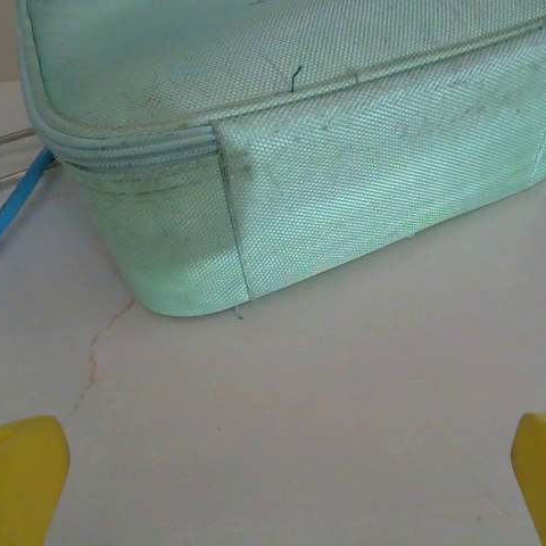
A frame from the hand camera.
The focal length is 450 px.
Relative to where the gripper currently aims, the mint-green pouch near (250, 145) lies 0.012 meters to the left and 0.046 meters up.
Projected onto the approach axis, the distance from the fingertips to the mint-green pouch comes to 0.079 meters.
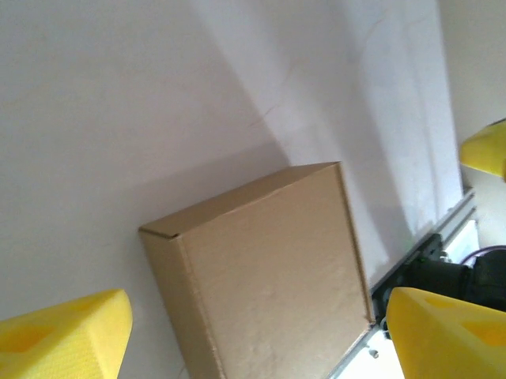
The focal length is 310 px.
Projected onto the approach axis, the distance from the fingertips to the box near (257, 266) comes to 0.084 meters.
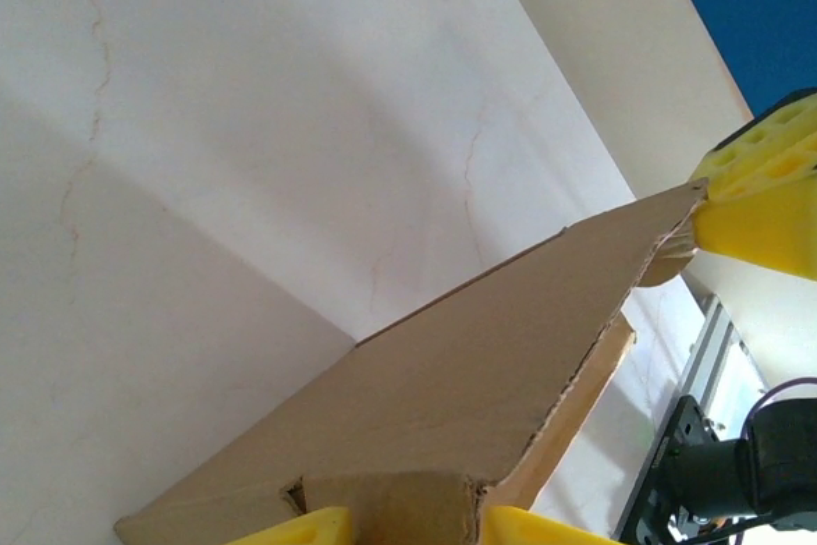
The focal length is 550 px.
Projected onto the approach axis, the distance from the fingertips to the paper box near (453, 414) comes to 0.014 meters.
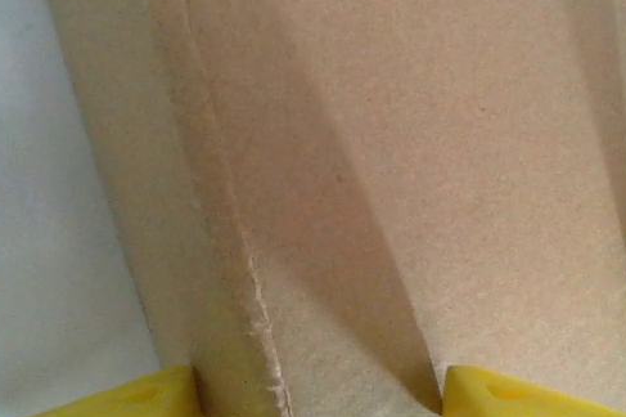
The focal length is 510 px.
Projected onto the approach axis, the distance from the fingertips to the box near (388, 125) comes to 0.011 meters.
